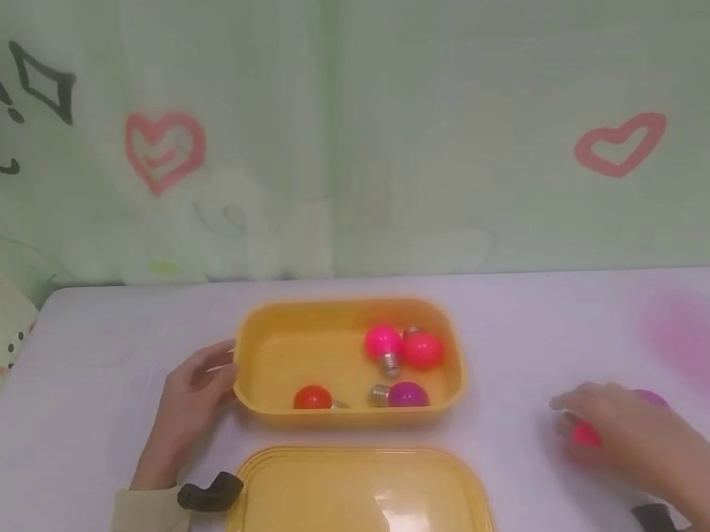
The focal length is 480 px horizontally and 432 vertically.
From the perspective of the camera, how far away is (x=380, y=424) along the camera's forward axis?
514mm

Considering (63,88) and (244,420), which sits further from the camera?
(244,420)

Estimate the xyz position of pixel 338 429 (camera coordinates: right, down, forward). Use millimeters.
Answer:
(-17, 194, 508)

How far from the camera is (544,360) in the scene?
601 mm

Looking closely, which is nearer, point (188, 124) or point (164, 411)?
point (164, 411)

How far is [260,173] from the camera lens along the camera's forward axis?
0.571 meters

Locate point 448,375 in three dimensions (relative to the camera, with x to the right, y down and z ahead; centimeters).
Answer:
(10.4, 13.7, 55.8)

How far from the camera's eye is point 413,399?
0.531 meters

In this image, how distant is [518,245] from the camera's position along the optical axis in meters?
0.677

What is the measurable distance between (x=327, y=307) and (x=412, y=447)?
21.6 centimetres

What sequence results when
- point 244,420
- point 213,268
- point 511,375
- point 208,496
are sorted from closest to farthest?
point 208,496 < point 244,420 < point 511,375 < point 213,268

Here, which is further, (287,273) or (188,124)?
(287,273)

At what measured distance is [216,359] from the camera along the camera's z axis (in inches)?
19.83

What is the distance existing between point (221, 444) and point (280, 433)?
0.214ft

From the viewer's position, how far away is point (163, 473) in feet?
1.326

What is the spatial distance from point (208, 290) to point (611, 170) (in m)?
0.529

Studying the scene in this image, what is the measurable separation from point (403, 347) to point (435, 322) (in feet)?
0.201

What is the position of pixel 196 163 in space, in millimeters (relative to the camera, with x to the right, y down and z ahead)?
(-191, -138, 566)

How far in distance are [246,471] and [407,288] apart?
34.0 centimetres

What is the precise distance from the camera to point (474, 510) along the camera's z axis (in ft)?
1.513

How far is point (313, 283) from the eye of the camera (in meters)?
0.685

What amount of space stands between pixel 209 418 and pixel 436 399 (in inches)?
9.63

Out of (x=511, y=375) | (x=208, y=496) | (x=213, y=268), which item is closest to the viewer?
(x=208, y=496)
